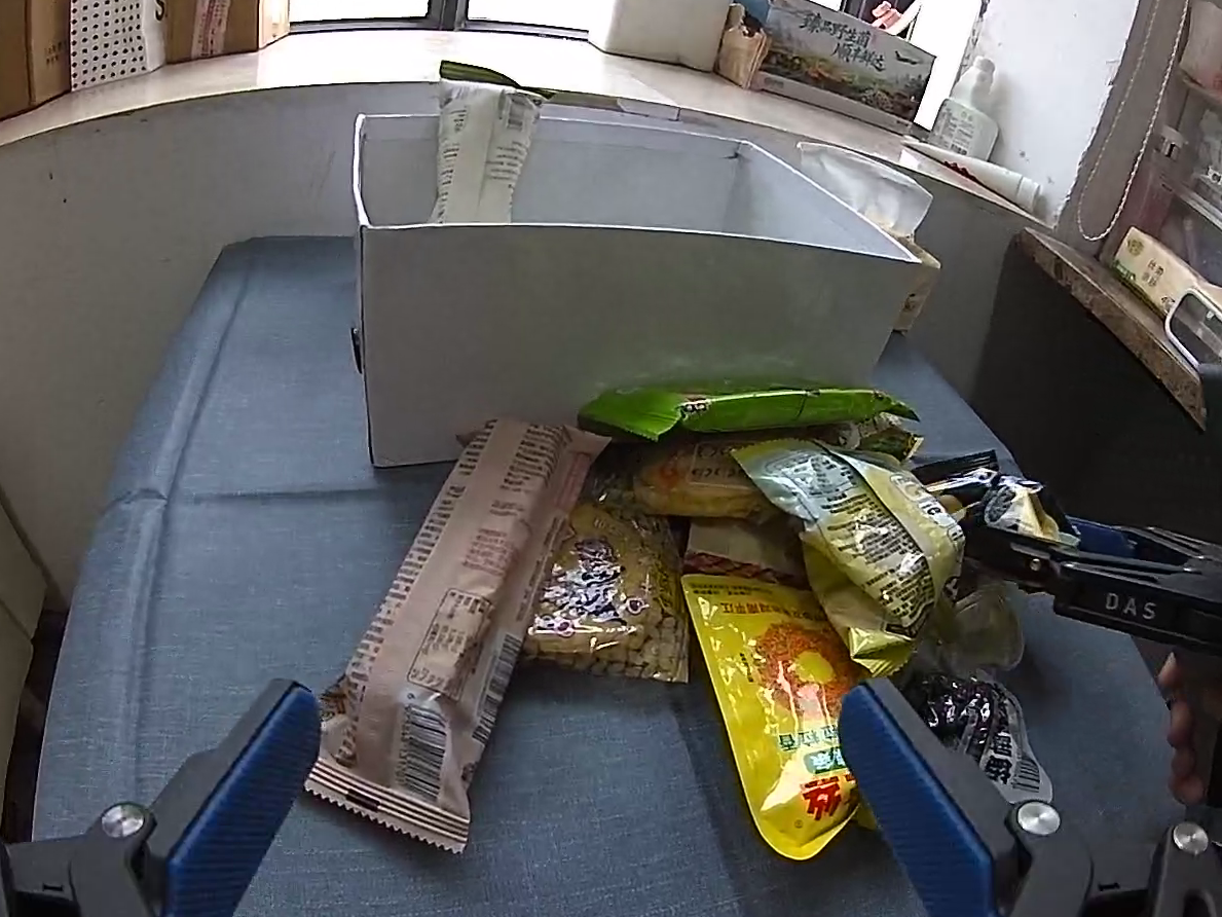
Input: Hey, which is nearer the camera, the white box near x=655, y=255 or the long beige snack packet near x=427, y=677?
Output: The long beige snack packet.
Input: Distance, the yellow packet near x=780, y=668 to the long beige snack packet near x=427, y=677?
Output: 0.127 m.
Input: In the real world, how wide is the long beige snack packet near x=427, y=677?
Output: 0.047 m.
